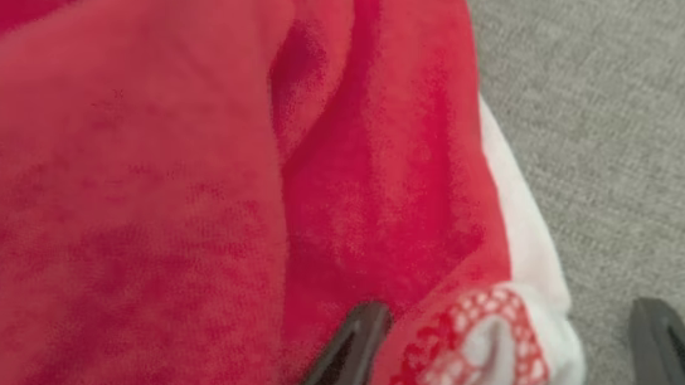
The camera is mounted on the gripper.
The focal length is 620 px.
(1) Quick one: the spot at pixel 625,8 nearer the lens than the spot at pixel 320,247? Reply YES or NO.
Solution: NO
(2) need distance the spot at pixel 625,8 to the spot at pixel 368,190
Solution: Approximately 0.073 m
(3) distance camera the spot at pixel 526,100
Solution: Approximately 0.118 m
